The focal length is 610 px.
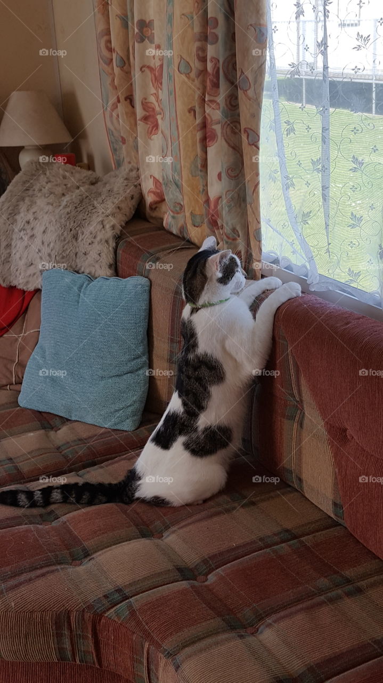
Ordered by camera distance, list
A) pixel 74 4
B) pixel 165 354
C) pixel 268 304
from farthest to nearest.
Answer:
pixel 74 4
pixel 165 354
pixel 268 304

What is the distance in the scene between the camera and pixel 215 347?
1663 millimetres

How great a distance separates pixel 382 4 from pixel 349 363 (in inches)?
30.4

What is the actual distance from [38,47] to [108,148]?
2.89ft

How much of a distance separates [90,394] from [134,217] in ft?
2.76

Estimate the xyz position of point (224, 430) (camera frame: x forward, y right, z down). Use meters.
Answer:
(1.68, 0.09, 0.24)

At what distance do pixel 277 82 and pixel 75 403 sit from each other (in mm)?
1205

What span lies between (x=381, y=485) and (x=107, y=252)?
1.36 m

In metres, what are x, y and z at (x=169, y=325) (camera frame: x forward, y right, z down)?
(2.04, -0.07, -0.05)

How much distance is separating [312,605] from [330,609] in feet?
0.12

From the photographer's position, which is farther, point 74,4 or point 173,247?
point 74,4

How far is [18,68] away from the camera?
3.29 metres

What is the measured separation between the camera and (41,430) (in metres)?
2.10

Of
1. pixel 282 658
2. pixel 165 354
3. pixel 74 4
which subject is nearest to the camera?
pixel 282 658

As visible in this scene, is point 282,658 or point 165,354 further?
point 165,354

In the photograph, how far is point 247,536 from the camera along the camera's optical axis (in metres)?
1.51

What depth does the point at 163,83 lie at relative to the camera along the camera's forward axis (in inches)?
84.3

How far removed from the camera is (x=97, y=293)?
85.7 inches

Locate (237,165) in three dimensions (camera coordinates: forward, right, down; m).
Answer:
(1.88, 0.14, -0.54)

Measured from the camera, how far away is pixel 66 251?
7.88ft

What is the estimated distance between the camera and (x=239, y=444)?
69.9 inches

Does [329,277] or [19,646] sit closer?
[19,646]

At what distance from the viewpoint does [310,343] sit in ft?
4.85
